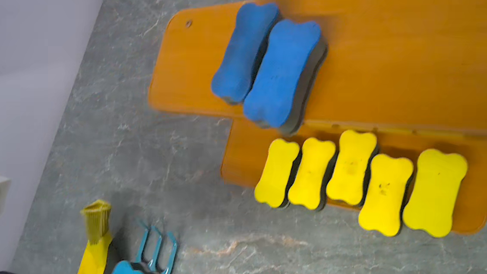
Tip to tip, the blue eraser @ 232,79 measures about 7.0 centimeters.
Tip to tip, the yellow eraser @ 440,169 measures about 6.7 centimeters.
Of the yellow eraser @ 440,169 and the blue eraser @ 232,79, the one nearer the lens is the blue eraser.
